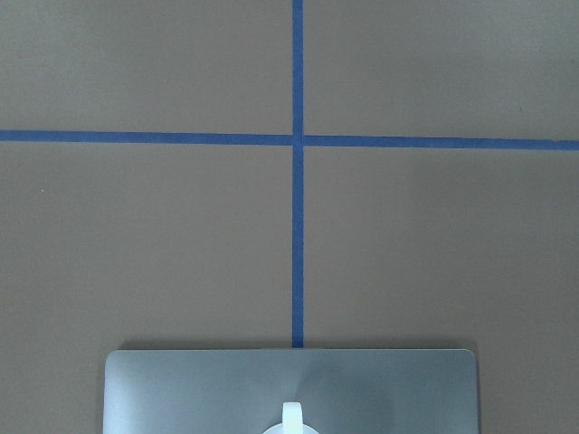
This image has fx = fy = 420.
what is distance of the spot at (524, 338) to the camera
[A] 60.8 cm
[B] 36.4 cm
B

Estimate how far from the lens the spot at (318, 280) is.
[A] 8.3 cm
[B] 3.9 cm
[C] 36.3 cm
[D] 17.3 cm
C

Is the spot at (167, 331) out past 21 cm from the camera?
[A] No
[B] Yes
B

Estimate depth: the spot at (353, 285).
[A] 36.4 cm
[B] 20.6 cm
A

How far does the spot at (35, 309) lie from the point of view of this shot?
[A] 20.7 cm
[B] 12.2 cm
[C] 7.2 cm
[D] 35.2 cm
D

